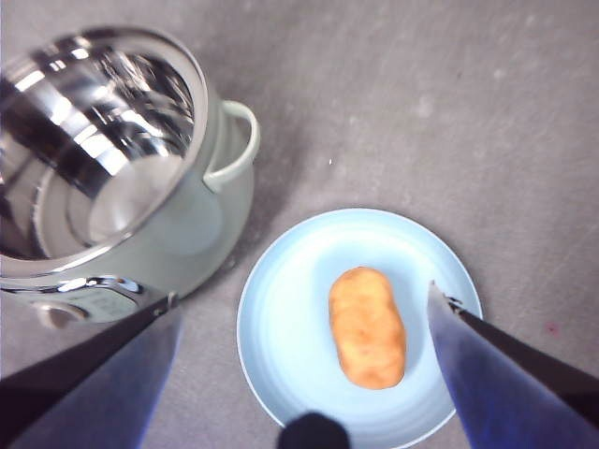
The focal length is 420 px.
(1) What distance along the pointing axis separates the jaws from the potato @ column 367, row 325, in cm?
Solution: 15
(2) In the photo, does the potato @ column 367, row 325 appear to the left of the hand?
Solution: No
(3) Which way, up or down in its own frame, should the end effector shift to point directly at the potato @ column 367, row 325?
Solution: down
